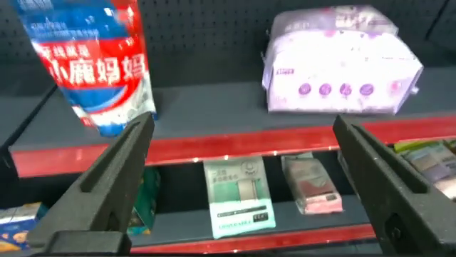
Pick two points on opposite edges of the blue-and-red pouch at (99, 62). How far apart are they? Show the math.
True size ≈ 13.2 cm
Endpoints: (47, 70), (146, 55)
Size in pixels = √((146 - 47)² + (70 - 55)²) = 100 px
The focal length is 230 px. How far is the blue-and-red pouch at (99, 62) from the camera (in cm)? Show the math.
Depth = focal length × true size / size in pixels = 230 × 13.2 / 100 = 30.4 cm
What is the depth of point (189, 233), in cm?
61.0
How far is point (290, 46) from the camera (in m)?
0.327
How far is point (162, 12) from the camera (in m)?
0.491
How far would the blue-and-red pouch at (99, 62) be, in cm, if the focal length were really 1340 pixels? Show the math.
Depth = focal length × true size / size in pixels = 1340 × 13.2 / 100 = 176.9 cm
